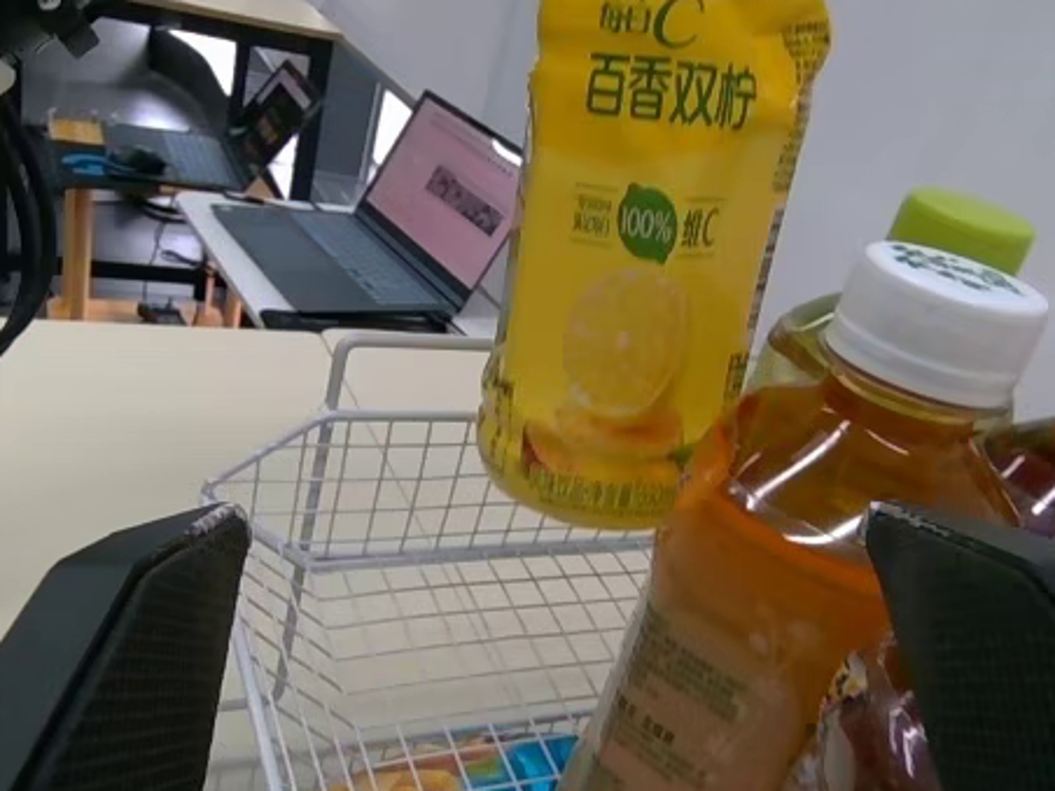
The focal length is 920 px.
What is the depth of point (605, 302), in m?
0.20
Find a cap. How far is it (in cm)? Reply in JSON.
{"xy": [946, 327], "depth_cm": 15.5}
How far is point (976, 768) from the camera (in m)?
0.08
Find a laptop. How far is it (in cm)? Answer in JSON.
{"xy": [407, 255], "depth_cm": 123.8}
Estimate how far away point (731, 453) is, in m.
0.19
